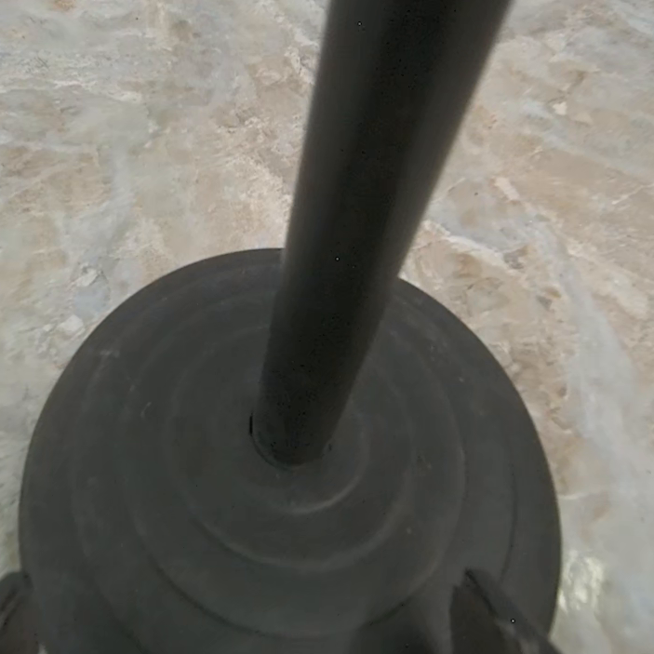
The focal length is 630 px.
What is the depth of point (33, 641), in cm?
9.1
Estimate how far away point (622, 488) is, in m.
0.140
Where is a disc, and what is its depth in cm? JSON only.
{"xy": [239, 589], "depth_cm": 10.9}
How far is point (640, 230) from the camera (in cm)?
19.2
